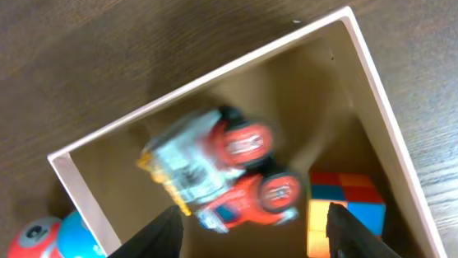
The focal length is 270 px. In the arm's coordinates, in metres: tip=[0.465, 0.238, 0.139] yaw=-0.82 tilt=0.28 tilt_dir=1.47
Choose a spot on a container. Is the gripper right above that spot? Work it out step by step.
Container: at (303, 82)
Spot straight below the gripper: (279, 126)
Gap right in the image ≈ 0.019 m
Gap up in the image ≈ 0.038 m
Image right, in the arm's axes = (cos(yaw), sin(yaw)) = (cos(-0.82), sin(-0.82)) = (0.682, -0.731)
Image up, in the arm's axes = (-sin(yaw), cos(yaw)) = (0.731, 0.682)
Move = gap right × image right + gap up × image up = 0.019 × (0.682, -0.731) + 0.038 × (0.731, 0.682) = (0.041, 0.012) m
Target = tip + move = (0.465, 0.238) + (0.041, 0.012) = (0.506, 0.250) m
Distance to move = √(0.041² + 0.012²) = 0.043 m
Lined up (within 0.02 m)? 0.043 ≥ 0.02, so no
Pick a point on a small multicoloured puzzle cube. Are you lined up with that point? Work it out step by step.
Small multicoloured puzzle cube: at (347, 189)
Spot straight below the gripper: (279, 126)
Gap right in the image ≈ 0.056 m
Gap up in the image ≈ -0.040 m
Image right, in the arm's axes = (cos(yaw), sin(yaw)) = (cos(-0.82), sin(-0.82)) = (0.682, -0.731)
Image up, in the arm's axes = (-sin(yaw), cos(yaw)) = (0.731, 0.682)
Move = gap right × image right + gap up × image up = 0.056 × (0.682, -0.731) + (-0.040) × (0.731, 0.682) = (0.009, -0.068) m
Target = tip + move = (0.465, 0.238) + (0.009, -0.068) = (0.474, 0.170) m
Distance to move = √(0.009² + (-0.068)²) = 0.069 m
Lined up (within 0.02 m)? 0.069 ≥ 0.02, so no
